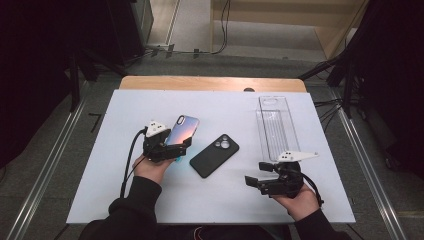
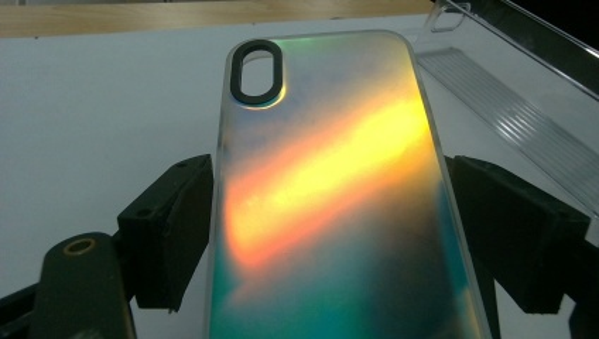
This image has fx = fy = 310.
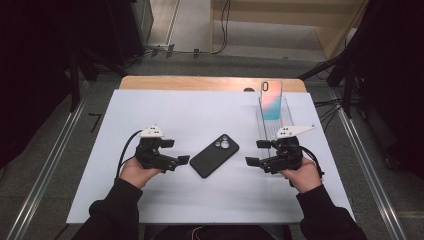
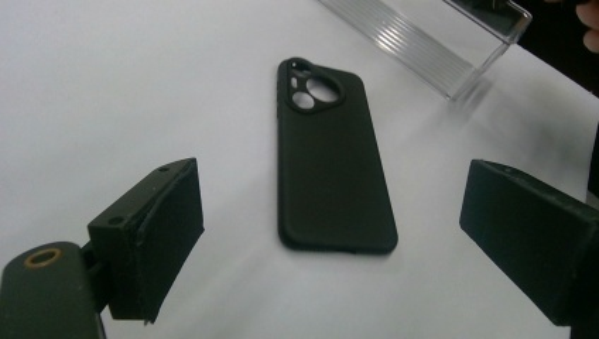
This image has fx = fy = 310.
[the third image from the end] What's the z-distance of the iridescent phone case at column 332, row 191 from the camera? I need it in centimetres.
8.2 cm.
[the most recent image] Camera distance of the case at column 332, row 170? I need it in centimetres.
20.7 cm.
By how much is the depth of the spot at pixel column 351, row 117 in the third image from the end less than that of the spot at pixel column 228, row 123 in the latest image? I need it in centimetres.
12.5 cm.
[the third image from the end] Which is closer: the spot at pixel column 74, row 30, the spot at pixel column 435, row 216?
The spot at pixel column 435, row 216.
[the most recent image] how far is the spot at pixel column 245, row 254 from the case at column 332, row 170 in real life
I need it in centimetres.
8.0 cm.
